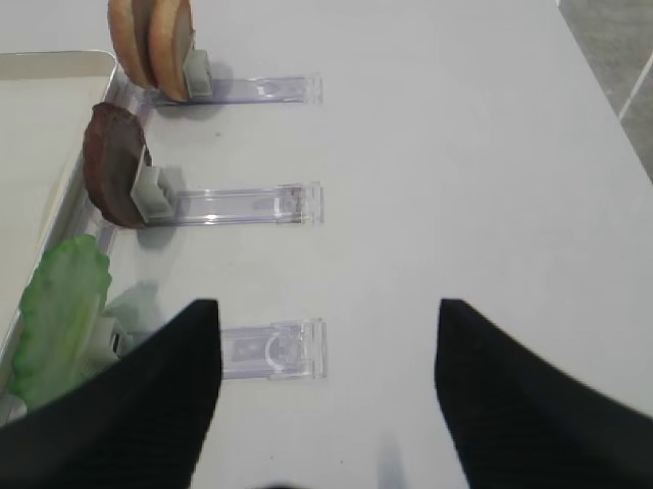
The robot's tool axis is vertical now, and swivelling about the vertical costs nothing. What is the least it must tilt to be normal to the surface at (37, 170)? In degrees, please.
1°
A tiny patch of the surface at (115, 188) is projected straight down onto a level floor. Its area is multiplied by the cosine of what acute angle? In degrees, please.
89°
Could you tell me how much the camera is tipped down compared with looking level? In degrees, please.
55°
